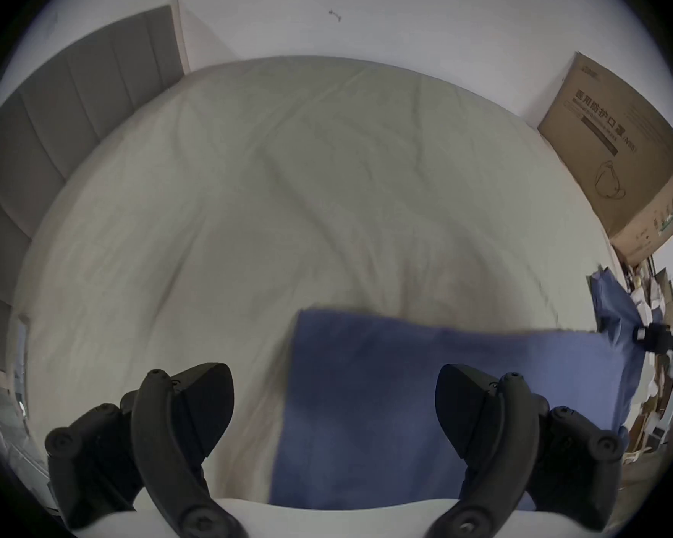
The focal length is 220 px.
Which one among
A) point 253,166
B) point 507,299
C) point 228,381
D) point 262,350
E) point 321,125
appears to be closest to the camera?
point 228,381

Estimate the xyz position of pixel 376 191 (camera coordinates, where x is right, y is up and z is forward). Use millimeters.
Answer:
(37, 73, 194)

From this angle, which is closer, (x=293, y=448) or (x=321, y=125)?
(x=293, y=448)

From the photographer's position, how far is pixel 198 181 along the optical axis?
0.186m

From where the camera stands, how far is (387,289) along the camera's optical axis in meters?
0.152

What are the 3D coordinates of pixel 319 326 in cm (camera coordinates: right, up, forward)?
(-1.1, -3.7, 13.6)

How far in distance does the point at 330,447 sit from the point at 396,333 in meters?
0.086

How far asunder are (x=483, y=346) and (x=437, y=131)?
313 mm

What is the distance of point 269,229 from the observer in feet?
0.545

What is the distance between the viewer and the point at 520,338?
14.0 centimetres

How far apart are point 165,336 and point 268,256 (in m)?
0.100

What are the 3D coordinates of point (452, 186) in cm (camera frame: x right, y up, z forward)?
(13.2, 9.3, 21.3)

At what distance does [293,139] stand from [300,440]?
28.6cm

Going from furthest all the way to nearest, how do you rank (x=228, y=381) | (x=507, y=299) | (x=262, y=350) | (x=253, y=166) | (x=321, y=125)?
(x=321, y=125)
(x=253, y=166)
(x=507, y=299)
(x=262, y=350)
(x=228, y=381)

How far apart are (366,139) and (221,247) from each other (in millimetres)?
209

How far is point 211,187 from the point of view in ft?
0.601

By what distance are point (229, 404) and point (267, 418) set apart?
35mm

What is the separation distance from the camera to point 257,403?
112 mm

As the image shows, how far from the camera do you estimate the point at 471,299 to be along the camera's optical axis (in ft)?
0.505

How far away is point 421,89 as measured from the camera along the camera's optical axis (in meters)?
0.387

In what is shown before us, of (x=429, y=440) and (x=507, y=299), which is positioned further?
(x=507, y=299)

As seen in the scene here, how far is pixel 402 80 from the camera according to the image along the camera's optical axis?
0.406 m

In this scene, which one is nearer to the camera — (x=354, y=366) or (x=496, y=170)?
(x=354, y=366)
